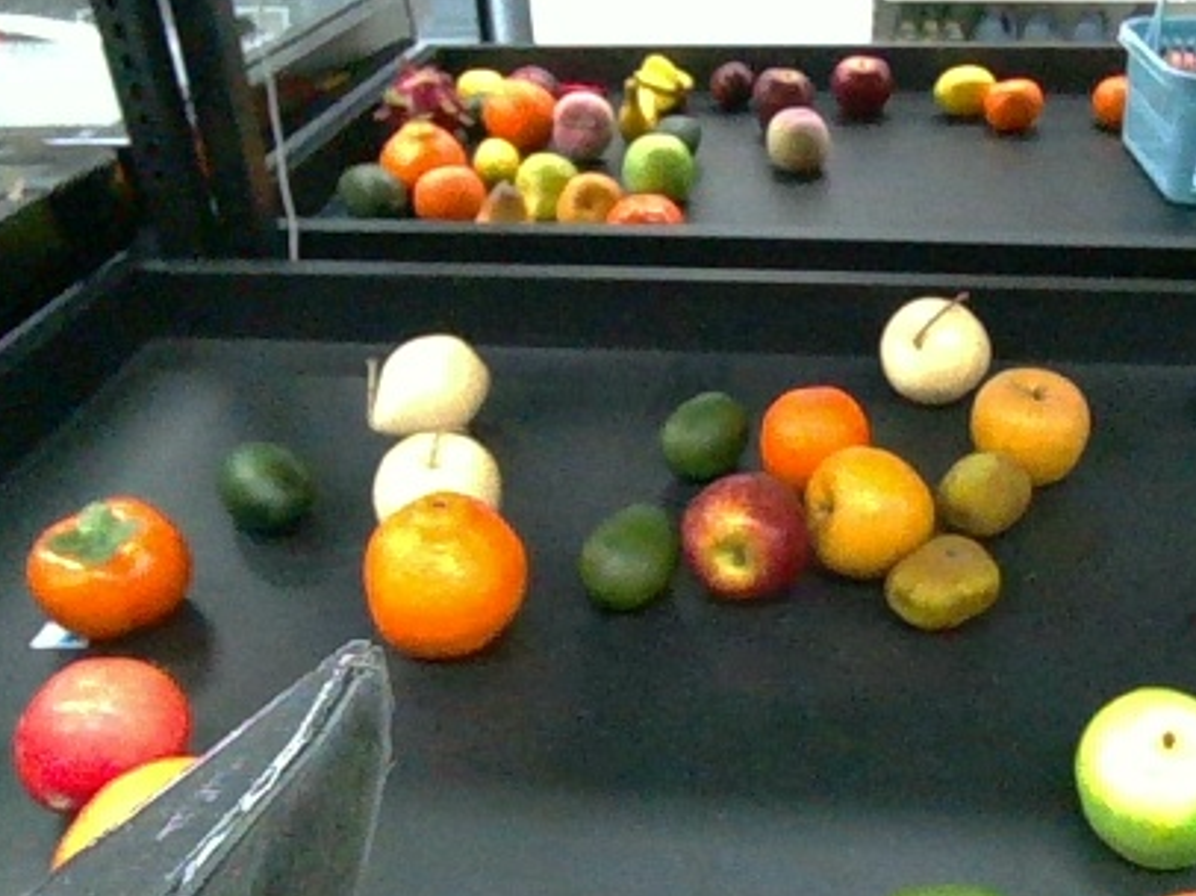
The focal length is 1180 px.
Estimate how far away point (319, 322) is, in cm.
106.5
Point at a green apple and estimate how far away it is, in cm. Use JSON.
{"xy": [1162, 776], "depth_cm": 56.1}
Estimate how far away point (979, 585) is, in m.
0.726
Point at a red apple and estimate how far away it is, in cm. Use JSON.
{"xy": [746, 537], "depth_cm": 72.9}
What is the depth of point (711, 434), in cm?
86.8
